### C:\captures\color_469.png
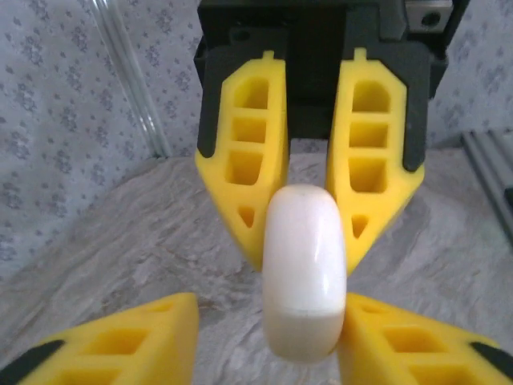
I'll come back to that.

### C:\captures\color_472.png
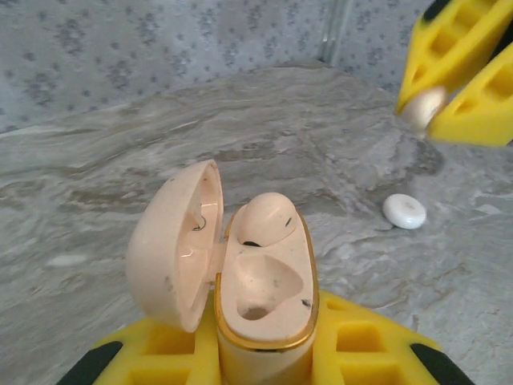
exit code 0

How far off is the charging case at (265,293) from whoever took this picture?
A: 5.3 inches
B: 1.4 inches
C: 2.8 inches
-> C
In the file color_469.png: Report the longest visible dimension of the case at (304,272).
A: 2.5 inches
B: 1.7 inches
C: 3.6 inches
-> B
